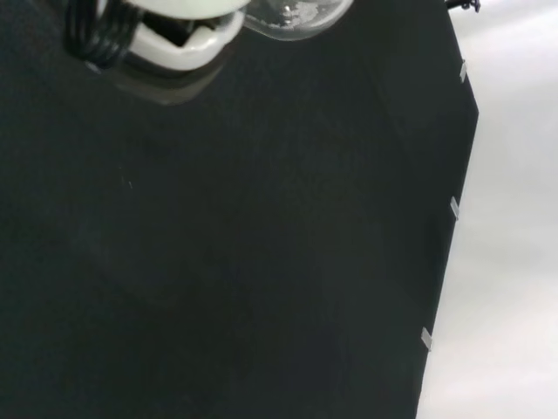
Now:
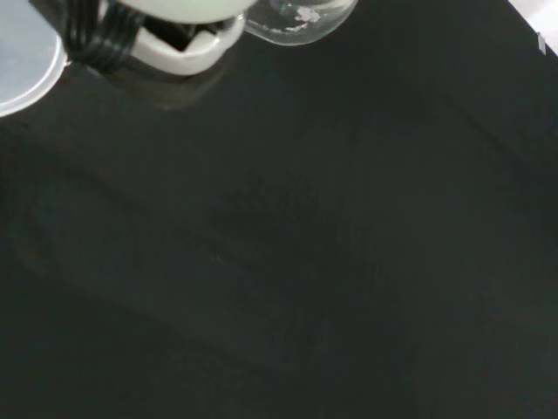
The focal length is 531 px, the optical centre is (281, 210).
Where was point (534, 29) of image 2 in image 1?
[461, 56]
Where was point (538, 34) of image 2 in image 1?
[463, 61]
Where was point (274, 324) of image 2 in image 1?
[165, 263]
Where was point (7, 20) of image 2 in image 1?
out of view
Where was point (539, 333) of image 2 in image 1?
[380, 325]
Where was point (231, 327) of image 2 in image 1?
[123, 256]
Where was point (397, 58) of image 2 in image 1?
[347, 38]
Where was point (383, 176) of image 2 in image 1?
[302, 149]
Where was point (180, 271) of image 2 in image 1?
[87, 185]
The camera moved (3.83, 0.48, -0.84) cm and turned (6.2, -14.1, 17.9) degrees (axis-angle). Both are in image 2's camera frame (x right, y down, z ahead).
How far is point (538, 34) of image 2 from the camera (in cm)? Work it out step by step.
Same point in image 1: (463, 61)
Lens distortion: small
With the camera's turn undone = (463, 61) rotated by (-6.2, 14.1, -17.9) degrees = (562, 35)
Shift in x = 562 − 538 = 24 px
Pixels from centre = 562 − 281 = 281 px
Depth = (focal length × move right − pixels from centre × move ahead) ÷ shift = (531 × 3.83 − 281 × (-0.84)) ÷ 24 = (2033.73 − (-236.04)) ÷ 24 = 2269.77 ÷ 24 = 94.6 cm
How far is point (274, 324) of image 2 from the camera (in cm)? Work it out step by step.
Same point in image 1: (165, 263)
Lens distortion: small
With the camera's turn undone = (165, 263) rotated by (-6.2, 14.1, -17.9) degrees = (325, 333)
Shift in x = 325 − 274 = 51 px
Pixels from centre = 325 − 281 = 44 px
Depth = (focal length × move right − pixels from centre × move ahead) ÷ shift = (531 × 3.83 − 44 × (-0.84)) ÷ 51 = (2033.73 − (-36.96)) ÷ 51 = 2070.69 ÷ 51 = 40.6 cm
